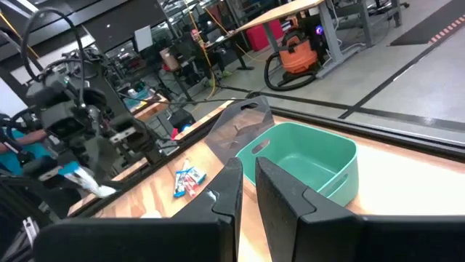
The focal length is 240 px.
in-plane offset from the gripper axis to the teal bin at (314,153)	0.148 m to the right, 0.148 m down
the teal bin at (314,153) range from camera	0.454 m
